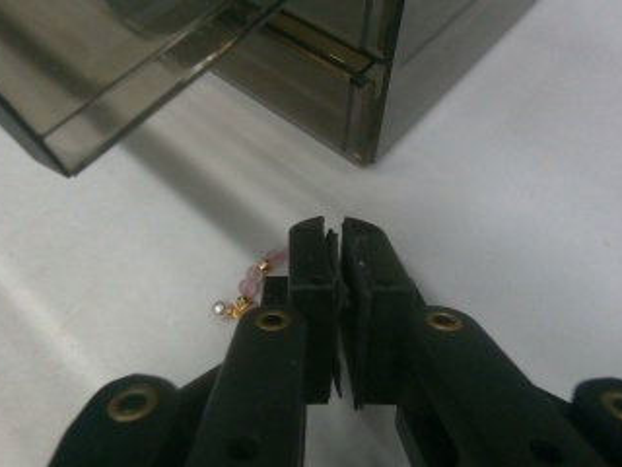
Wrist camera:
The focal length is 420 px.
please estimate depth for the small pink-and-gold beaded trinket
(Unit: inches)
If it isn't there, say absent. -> 4.5 inches
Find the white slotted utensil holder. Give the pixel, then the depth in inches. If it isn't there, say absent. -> absent
